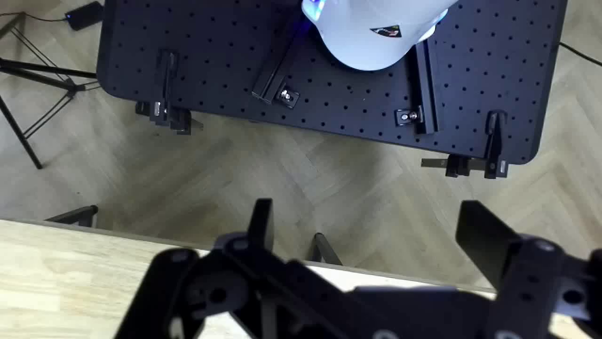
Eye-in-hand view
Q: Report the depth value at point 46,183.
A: 124.2 cm
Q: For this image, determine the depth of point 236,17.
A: 56.9 cm
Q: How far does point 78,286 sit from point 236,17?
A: 51.5 cm
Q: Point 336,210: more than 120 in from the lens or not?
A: no
